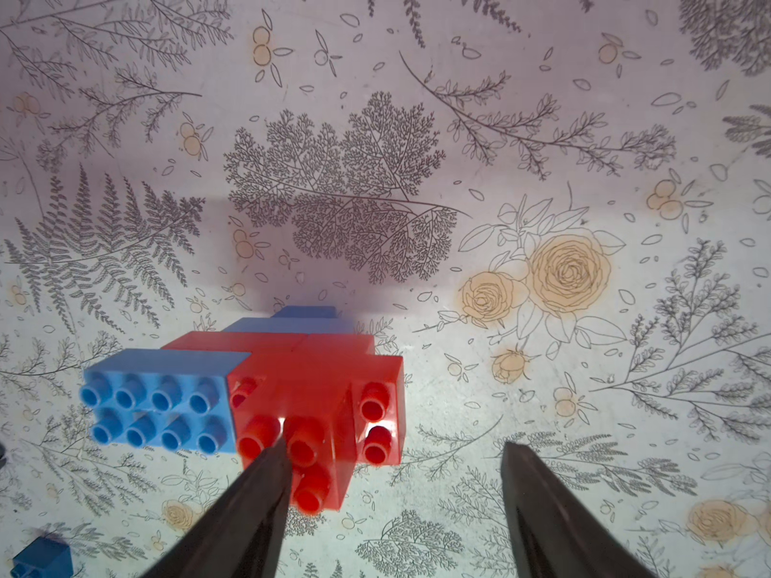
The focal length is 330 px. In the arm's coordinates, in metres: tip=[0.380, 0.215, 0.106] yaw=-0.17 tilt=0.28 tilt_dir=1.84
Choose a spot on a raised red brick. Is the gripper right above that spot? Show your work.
Raised red brick: pixel (322, 471)
Going straight down, the gripper lands at: (423, 343)
Error right in the picture ≈ -0.026 m
Error up in the picture ≈ 0.000 m
Picture right, in the arm's axes = (cos(yaw), sin(yaw)) = (cos(-0.17), sin(-0.17)) = (0.986, -0.169)
Picture up, in the arm's axes = (-sin(yaw), cos(yaw)) = (0.169, 0.986)
Move = error right × picture right + error up × picture up = -0.026 × (0.986, -0.169) + 0.000 × (0.169, 0.986) = (-0.026, 0.004) m
Target = tip + move = (0.380, 0.215) + (-0.026, 0.004) = (0.354, 0.219) m
Distance to move = √((-0.026)² + 0.004²) = 0.026 m
Lined up (within 0.02 m)? 0.026 ≥ 0.02, so no
